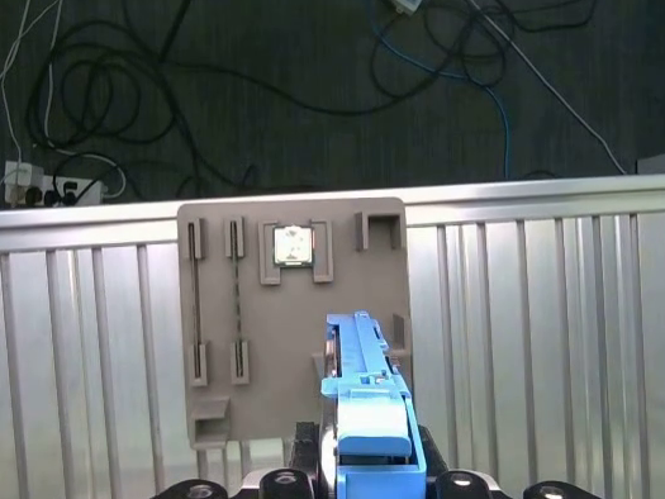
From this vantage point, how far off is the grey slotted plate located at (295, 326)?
45.7 centimetres.

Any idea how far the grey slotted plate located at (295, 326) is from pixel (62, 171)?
105.6 centimetres.

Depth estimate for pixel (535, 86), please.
135.7 centimetres.

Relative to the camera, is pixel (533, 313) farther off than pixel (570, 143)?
No.

